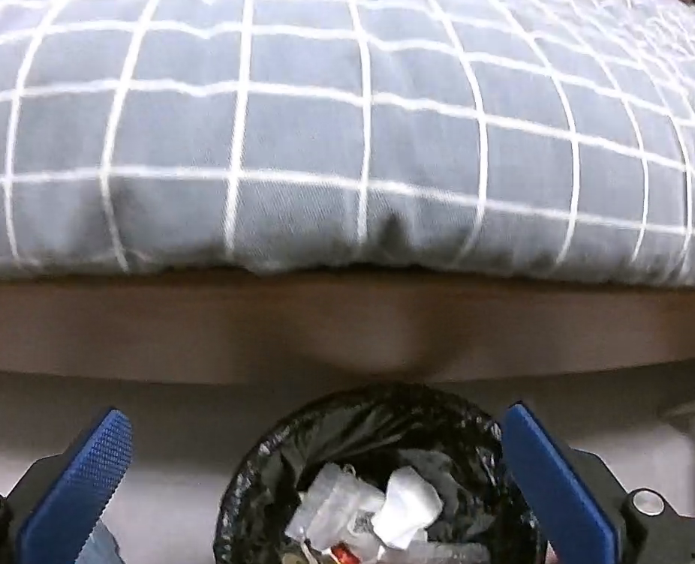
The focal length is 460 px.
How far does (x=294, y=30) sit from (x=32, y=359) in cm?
31.5

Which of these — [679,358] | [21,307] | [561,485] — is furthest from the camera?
[679,358]

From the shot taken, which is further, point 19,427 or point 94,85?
point 19,427

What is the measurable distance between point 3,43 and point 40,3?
0.036 meters

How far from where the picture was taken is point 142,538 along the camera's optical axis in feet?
1.602

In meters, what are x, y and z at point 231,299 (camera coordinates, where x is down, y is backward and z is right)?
(0.009, -0.241, -0.062)

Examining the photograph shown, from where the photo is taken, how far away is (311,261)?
180mm

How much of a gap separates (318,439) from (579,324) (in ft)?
0.822

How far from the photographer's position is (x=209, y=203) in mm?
156

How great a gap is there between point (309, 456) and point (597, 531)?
15.50 inches

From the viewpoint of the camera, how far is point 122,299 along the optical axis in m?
0.228

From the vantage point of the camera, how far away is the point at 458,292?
10.04 inches

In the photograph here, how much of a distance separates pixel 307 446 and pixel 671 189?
1.172 ft

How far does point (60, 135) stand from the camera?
0.484 feet

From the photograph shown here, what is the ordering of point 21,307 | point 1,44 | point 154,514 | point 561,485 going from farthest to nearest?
point 154,514 → point 21,307 → point 1,44 → point 561,485

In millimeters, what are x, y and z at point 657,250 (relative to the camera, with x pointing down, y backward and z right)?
(-17, -208, 167)

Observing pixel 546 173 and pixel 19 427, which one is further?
pixel 19 427

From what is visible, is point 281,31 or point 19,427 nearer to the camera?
point 281,31

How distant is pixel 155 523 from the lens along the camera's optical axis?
0.502m

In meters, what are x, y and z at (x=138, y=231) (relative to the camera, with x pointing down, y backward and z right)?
(-0.019, -0.160, -0.078)

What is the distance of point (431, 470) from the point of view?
0.459m

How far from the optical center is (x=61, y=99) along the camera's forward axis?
0.147m

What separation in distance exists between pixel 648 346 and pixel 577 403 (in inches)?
13.05
